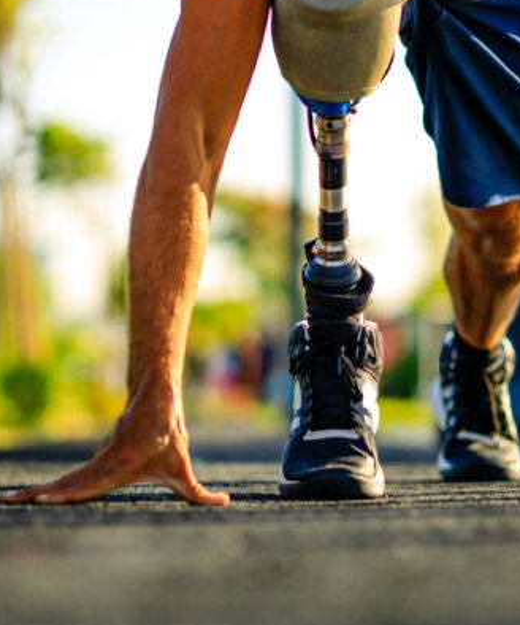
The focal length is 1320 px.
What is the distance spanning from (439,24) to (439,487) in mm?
991

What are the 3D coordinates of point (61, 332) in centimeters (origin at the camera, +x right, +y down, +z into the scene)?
(-327, 32, 2185)

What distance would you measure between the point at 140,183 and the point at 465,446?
123 cm

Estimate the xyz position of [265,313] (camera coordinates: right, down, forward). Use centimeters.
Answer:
(33, 4, 7817)

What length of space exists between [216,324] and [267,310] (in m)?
15.2

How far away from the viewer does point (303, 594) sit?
1270mm

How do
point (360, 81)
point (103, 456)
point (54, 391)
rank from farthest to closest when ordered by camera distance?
point (54, 391) → point (360, 81) → point (103, 456)

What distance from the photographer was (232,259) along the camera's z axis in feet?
252

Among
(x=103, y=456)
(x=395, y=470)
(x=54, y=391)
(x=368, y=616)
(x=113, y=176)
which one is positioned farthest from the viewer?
(x=113, y=176)

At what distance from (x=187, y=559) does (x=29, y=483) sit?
1.77 metres

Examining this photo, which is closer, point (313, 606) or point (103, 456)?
point (313, 606)

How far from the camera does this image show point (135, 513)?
192 centimetres

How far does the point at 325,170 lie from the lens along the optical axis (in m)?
2.73

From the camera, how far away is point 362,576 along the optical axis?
1.35m

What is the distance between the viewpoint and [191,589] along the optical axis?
130cm

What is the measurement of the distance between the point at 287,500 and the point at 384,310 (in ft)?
148

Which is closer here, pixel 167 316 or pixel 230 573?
pixel 230 573

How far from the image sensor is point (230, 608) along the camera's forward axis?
1.21 m

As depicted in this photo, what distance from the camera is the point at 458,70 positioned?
9.50ft

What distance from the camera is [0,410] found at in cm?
1243

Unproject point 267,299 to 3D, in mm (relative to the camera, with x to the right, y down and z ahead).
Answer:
(431, -815, 79583)

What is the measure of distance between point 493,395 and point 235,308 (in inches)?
2594

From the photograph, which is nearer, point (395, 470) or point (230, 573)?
point (230, 573)
